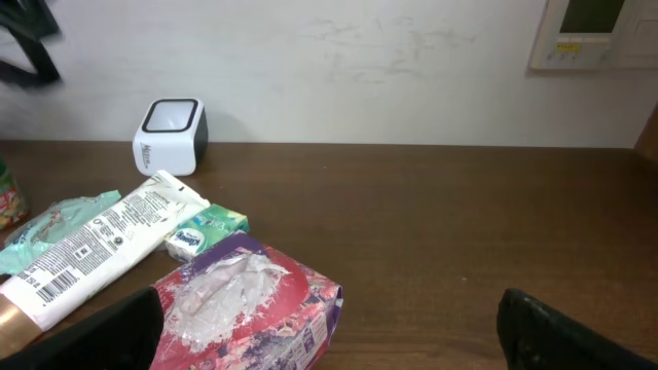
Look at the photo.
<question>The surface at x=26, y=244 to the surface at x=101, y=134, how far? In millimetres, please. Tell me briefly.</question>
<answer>Roughly 380 millimeters.</answer>
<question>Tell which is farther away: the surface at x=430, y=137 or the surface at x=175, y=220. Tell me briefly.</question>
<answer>I'd go with the surface at x=430, y=137.</answer>
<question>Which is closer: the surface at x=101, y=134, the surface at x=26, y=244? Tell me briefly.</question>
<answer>I'd say the surface at x=26, y=244.</answer>
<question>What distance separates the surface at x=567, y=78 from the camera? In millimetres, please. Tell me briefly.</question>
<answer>566 millimeters, roughly.</answer>
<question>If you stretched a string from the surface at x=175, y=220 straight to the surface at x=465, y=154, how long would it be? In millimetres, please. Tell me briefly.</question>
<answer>About 483 millimeters.</answer>
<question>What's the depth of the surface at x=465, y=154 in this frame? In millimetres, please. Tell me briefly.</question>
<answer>Looks like 595 millimeters.</answer>
